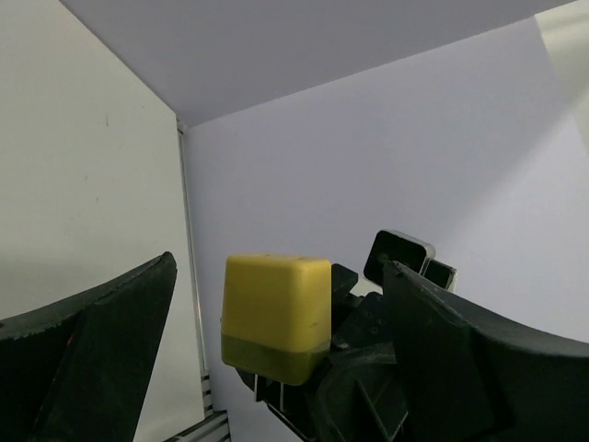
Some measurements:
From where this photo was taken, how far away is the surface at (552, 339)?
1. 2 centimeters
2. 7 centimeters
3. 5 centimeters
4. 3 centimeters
2
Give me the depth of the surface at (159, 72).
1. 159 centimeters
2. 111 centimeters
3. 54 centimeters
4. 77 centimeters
4
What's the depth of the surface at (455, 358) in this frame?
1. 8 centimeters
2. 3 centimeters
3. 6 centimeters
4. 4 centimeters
1
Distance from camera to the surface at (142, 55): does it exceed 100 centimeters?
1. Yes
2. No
2
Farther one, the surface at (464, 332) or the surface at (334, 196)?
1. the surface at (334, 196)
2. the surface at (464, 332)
1
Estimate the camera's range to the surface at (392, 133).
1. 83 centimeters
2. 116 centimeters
1
